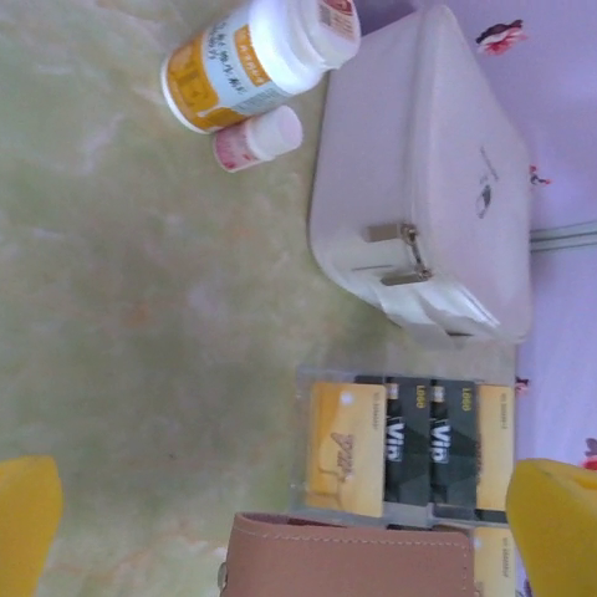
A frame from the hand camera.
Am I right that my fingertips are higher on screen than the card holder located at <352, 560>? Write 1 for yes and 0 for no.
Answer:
1
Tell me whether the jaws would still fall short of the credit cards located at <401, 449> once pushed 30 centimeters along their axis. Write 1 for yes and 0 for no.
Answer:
0
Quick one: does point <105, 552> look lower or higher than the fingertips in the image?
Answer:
lower
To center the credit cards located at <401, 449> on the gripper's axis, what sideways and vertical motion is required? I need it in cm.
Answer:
right by 8.1 centimeters, down by 18.3 centimeters
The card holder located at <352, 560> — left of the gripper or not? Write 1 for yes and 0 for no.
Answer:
0
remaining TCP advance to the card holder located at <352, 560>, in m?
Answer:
~0.012 meters
